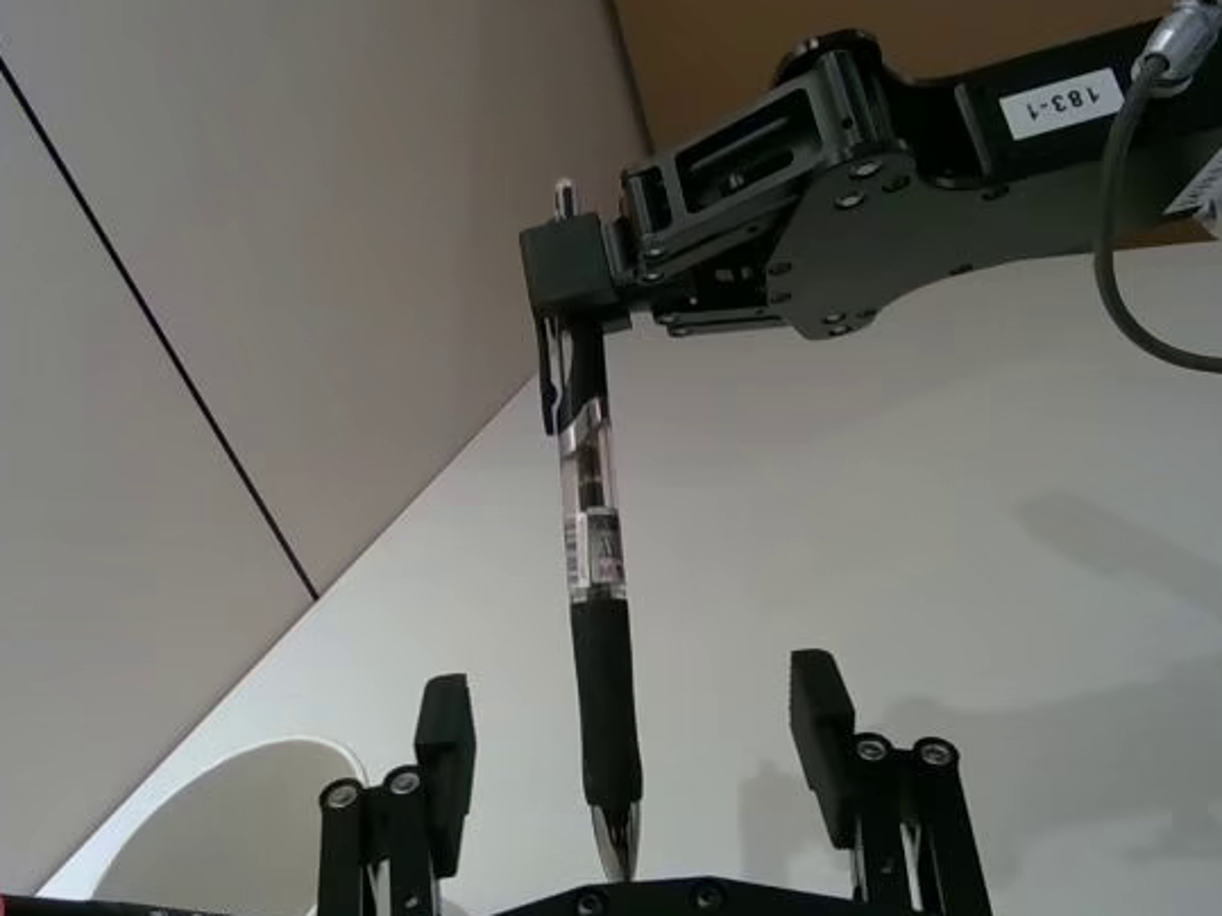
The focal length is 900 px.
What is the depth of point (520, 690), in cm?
44.7
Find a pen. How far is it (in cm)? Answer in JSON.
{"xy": [583, 425], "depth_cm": 18.8}
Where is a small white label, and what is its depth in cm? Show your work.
Pixel: (1068, 103)
Opposite edges: (1008, 119), (1118, 89)
Span in pixels = sqrt((1118 - 1008)^2 + (119 - 89)^2) = 114 px
True span ≈ 2.1 cm
Depth = focal length * true span / span in pixels = 900 * 2.1 / 114 = 16.6 cm
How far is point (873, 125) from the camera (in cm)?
15.2
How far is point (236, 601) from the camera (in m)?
0.52
